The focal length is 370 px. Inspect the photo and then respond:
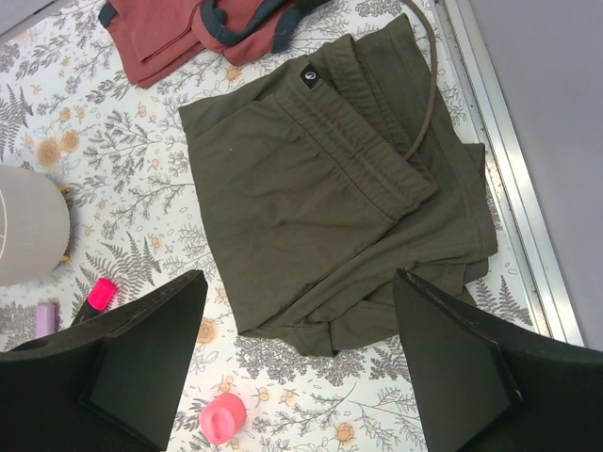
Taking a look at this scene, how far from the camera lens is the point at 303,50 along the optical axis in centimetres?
38.7

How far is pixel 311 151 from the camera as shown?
35.7 centimetres

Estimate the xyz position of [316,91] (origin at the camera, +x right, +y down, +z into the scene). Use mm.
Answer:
(13, -125, 333)

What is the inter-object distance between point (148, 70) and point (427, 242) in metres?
0.37

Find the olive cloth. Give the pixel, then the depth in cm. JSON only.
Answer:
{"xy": [330, 198], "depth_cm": 34.5}

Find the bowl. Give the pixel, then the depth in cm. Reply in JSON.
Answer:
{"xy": [28, 227], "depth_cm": 40.9}

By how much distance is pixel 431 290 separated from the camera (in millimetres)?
115

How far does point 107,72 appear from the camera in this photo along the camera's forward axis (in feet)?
1.53

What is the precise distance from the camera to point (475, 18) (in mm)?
359

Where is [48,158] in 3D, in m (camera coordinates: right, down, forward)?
(-0.344, -0.097, 0.497)

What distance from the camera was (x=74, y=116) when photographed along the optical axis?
0.48 m

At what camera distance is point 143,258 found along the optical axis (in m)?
0.45

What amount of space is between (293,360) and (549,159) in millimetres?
319

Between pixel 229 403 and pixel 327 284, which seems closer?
pixel 327 284

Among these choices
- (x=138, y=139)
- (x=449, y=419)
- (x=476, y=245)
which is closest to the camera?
(x=449, y=419)

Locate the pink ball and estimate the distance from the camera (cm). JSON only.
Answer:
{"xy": [223, 416], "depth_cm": 38.2}

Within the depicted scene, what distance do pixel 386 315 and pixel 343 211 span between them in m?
0.10

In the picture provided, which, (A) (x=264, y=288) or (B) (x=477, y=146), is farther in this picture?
(A) (x=264, y=288)

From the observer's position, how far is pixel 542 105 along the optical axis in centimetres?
34.2

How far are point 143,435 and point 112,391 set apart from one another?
0.077 feet
